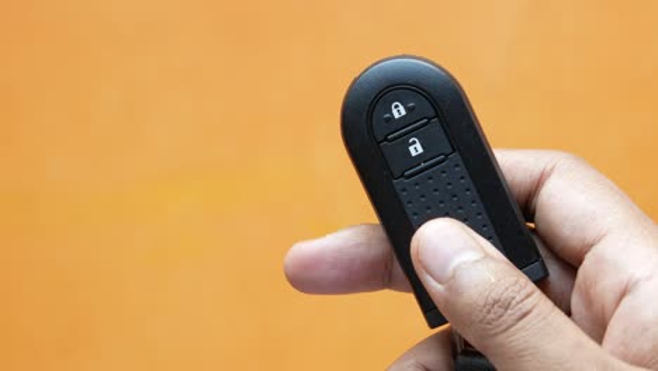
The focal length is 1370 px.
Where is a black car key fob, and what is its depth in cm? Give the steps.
Position in the image: (429, 163)
Edges: (370, 68), (530, 278)
Apparent size = √((530 - 370)² + (278 - 68)²) = 264 px
Real size ≈ 7.4 cm
Depth = focal length × real size / apparent size = 1370 × 7.4 / 264 = 38.4 cm
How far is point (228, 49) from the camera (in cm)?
53.4
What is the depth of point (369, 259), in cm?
43.0
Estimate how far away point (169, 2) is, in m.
0.536
